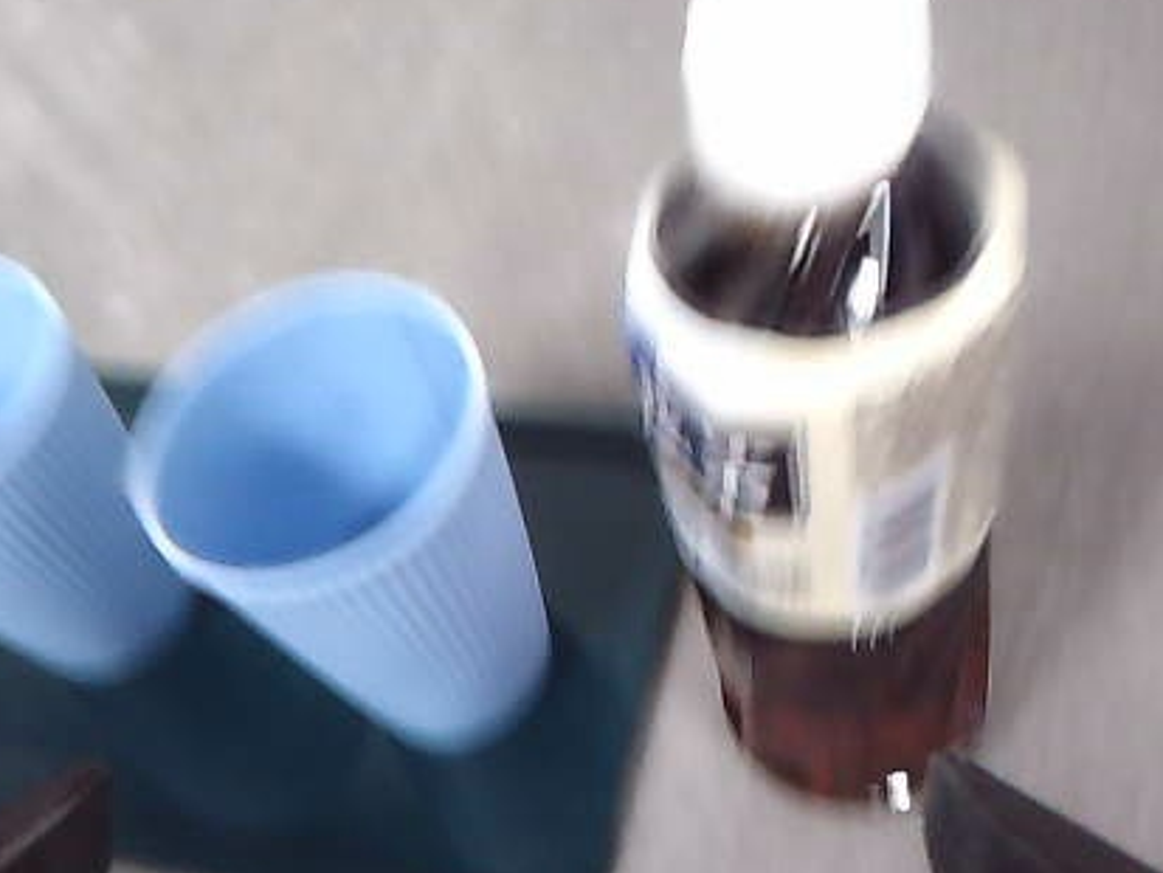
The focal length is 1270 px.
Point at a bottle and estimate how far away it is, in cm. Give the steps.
Position in the image: (823, 266)
Edges: (632, 344), (1002, 374)
Size in the image = √((1002 - 632)² + (374 - 344)²) = 371 px
Real size ≈ 5.7 cm
Depth = focal length × real size / size in the image = 1270 × 5.7 / 371 = 19.5 cm
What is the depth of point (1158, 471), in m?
0.345
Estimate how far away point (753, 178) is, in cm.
17.3
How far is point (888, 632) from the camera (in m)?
0.245
